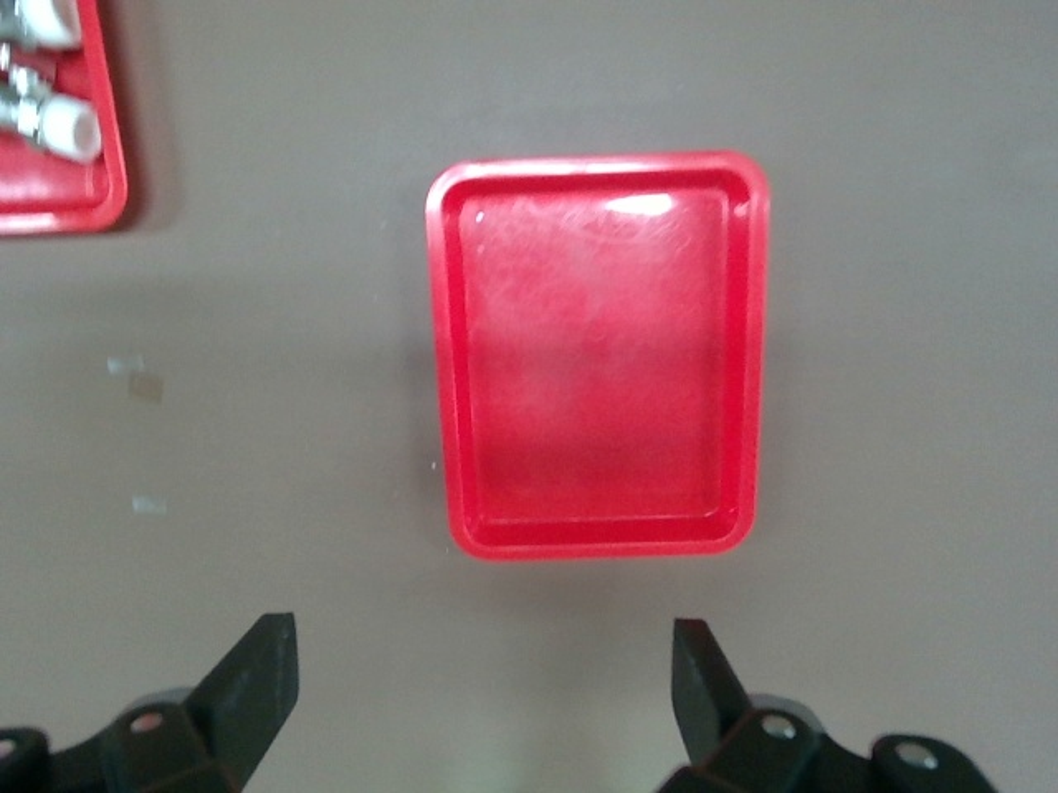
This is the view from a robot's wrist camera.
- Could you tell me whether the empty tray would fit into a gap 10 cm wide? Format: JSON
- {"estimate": false}
